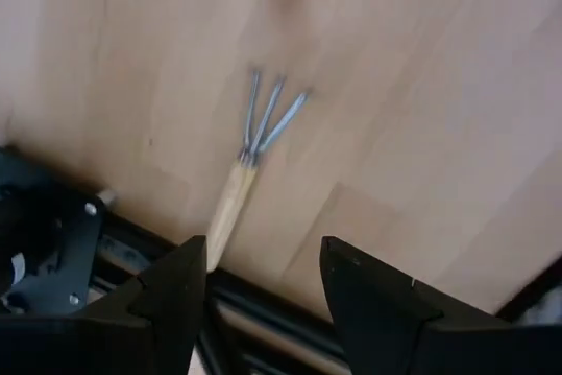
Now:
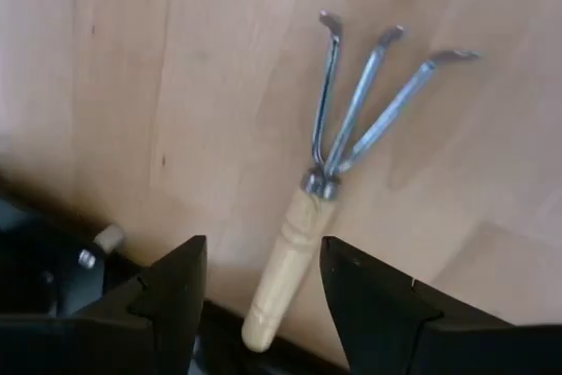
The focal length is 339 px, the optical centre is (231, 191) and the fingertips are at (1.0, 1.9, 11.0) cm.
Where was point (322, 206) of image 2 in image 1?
[248, 173]
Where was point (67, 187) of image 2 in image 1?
[76, 158]
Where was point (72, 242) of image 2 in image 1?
[79, 197]
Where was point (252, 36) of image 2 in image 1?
[212, 68]
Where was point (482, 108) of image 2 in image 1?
[332, 119]
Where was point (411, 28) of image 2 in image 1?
[297, 72]
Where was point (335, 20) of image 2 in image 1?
[257, 65]
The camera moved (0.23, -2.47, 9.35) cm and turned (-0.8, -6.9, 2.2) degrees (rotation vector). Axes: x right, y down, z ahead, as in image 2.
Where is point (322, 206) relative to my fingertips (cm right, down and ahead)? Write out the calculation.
Same point in image 1: (248, 173)
Lens distortion: small
Corrected for the turn = (248, 173) rotated by (0.8, 6.9, -2.2) degrees = (289, 167)
Parallax in y = 167 − 206 = -39 px
Pixels from centre = 167 − 191 = -24 px
Depth = (focal length × move down − pixels from centre × move ahead) / parallax = (339 × (-2.47) − (-24) × 9.35) / (-39) = (-837.33 − (-224.4)) / (-39) = -612.93 / (-39) = 15.7 cm
Right of the camera = (x − centre x) × depth / focal length = (322 − 231) × 15.7 / 339 = 4.2 cm
Down from the camera = (y − centre y) × depth / focal length = (206 − 191) × 15.7 / 339 = 0.7 cm
Offset = (right, down, depth) − fingertips = (4.2, 0.7, 15.7) − (1.0, 1.9, 11.0) = (3.2, -1.2, 4.7) cm
Between the fingers? no
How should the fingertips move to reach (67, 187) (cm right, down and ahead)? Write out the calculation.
Same point in image 1: (76, 158)
Lens distortion: small
Corrected for the turn = (76, 158) rotated by (0.8, 6.9, -2.2) degrees = (122, 160)
Parallax in x = 122 − 67 = 55 px
Pixels from centre = 122 − 231 = -109 px
Depth = (focal length × move right − pixels from centre × move ahead) / parallax = (339 × 0.23 − (-109) × 9.35) / 55 = (77.97 − (-1019.15)) / 55 = 1097.12 / 55 = 19.9 cm
Right of the camera = (x − centre x) × depth / focal length = (67 − 231) × 19.9 / 339 = -9.6 cm
Down from the camera = (y − centre y) × depth / focal length = (187 − 191) × 19.9 / 339 = -0.2 cm
Offset = (right, down, depth) − fingertips = (-9.6, -0.2, 19.9) − (1.0, 1.9, 11.0) = (-10.6, -2.1, 8.9) cm
Between the fingers? no
